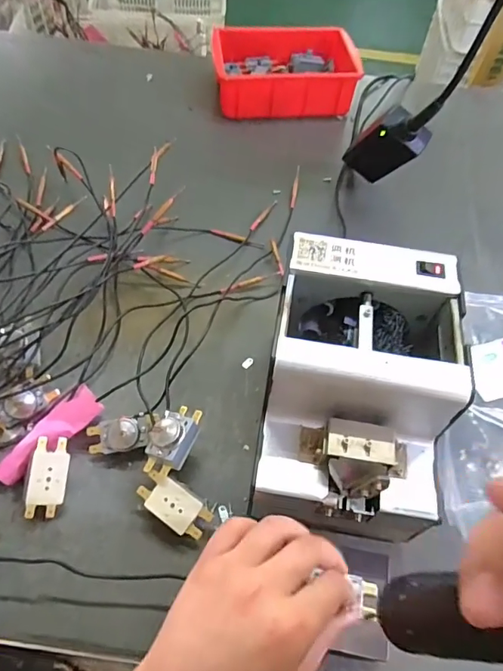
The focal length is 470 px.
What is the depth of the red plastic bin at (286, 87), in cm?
68.9
